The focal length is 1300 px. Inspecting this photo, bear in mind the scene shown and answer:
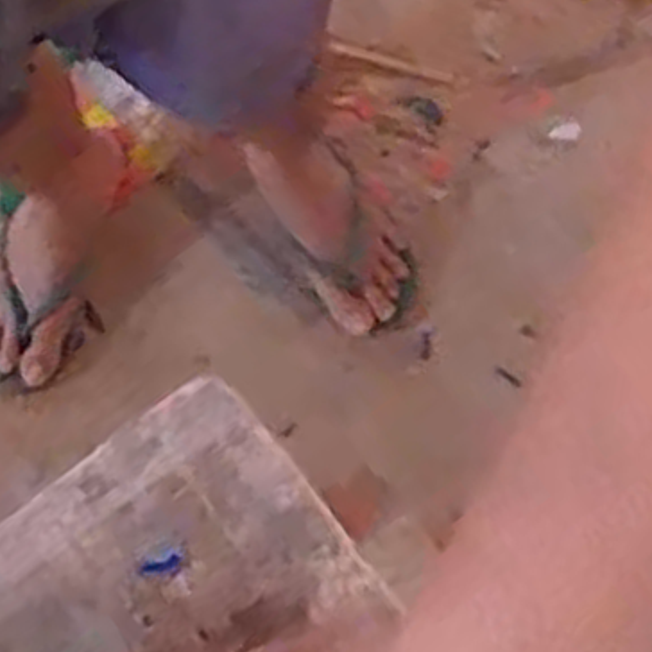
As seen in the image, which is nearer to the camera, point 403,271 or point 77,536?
point 77,536

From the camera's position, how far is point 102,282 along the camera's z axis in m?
1.303

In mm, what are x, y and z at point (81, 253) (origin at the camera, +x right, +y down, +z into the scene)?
(-239, -72, 1300)

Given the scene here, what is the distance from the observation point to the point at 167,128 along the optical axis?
1.303 m

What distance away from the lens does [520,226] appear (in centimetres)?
132.6

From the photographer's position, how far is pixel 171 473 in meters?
0.456

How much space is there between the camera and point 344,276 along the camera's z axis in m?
1.298

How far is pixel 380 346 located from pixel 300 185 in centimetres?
18.1

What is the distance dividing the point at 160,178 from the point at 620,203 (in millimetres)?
471

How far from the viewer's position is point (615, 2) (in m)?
1.359

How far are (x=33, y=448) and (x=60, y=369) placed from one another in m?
0.084

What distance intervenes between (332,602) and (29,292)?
86.2 cm

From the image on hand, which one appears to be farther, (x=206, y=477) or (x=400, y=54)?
(x=400, y=54)

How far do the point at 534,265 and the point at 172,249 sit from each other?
14.40 inches

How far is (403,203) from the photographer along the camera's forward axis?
131.5 cm

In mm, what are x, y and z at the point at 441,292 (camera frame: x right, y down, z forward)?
(116, -33, 1300)

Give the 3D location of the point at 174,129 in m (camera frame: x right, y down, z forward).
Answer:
(-0.150, -0.195, 1.305)

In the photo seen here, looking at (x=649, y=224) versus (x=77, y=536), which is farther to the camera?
(x=649, y=224)

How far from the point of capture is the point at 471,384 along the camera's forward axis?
1.280 metres

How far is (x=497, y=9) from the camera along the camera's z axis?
4.449ft

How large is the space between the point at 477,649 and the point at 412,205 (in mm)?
1015
